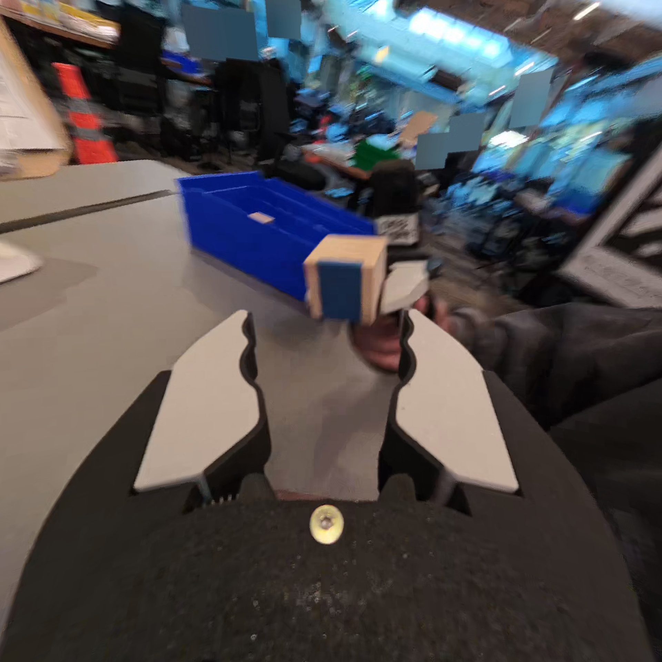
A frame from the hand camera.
how far between the surface at (169, 80) and the surface at (617, 440)
Give it in inches. 263.9
Of the surface at (108, 3) and the surface at (458, 424), which lies nearer to the camera? surface at (458, 424)
Which of the surface at (169, 80) and the surface at (617, 440) is at the front, depth-wise? surface at (617, 440)
distance camera the surface at (393, 281)
Give it in inches. 7.2
What is the distance between the camera and the surface at (374, 458), in inches? 11.1
What distance separates the surface at (571, 611) from the camera, in inches? 1.7
If I drew a straight line from the surface at (393, 281) to the surface at (108, 3), how long would it be, in inches? 262.2
